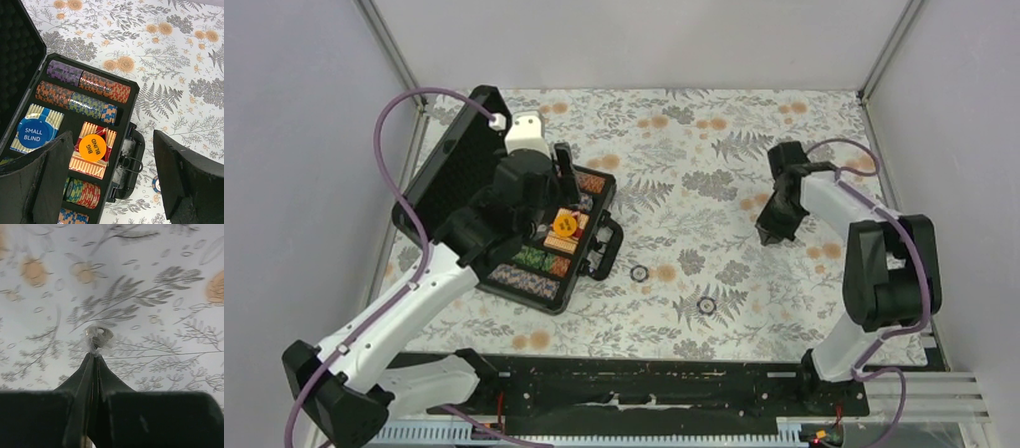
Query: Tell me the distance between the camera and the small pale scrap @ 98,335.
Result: about 16.5 centimetres
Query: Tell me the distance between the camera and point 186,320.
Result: about 16.0 centimetres
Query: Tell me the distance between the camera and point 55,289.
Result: about 14.0 centimetres
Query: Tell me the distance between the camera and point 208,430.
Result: about 3.2 centimetres
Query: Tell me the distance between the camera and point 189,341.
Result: about 17.4 centimetres
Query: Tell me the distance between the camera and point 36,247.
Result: about 12.1 centimetres
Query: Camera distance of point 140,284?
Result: about 14.0 centimetres
